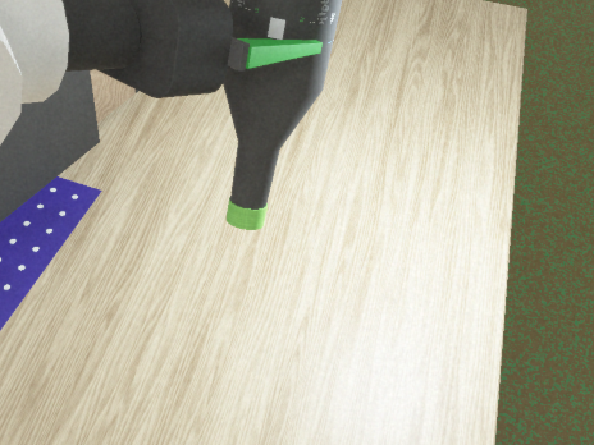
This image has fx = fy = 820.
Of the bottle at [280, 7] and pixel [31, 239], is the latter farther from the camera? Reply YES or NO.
YES
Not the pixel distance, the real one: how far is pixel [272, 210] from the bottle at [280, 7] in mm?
410 millimeters
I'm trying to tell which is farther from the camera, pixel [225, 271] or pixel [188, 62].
pixel [225, 271]
